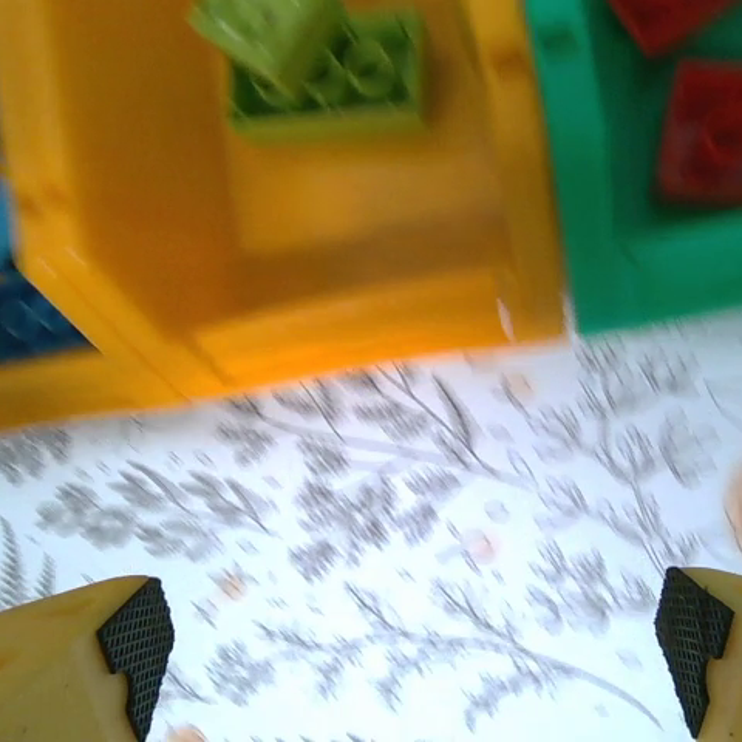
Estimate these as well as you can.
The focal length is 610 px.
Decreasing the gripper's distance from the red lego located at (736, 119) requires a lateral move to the right.
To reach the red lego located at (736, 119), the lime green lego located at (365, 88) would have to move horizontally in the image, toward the right.
